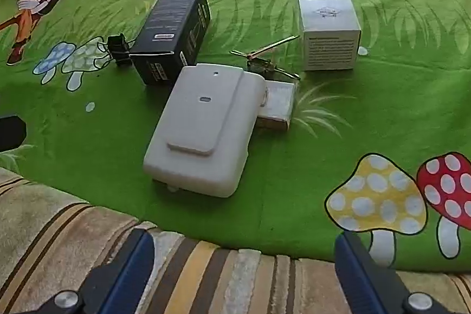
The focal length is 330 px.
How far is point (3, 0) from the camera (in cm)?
36.8
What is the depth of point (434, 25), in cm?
26.3
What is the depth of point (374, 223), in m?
0.187
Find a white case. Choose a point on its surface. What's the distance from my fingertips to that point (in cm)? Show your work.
Where the fingertips would meet: pixel (247, 237), depth ≈ 12.9 cm
White case: pixel (204, 128), depth ≈ 20.6 cm
Ahead = object depth - fingertip depth = 20.6 - 12.9 = 7.7 cm
Right of the fingertips ≈ -2.6 cm
Down from the fingertips ≈ -4.7 cm
Straight-line distance = √(ahead² + right² + down²) = √(7.7² + (-2.6)² + (-4.7)²) = 9.4 cm
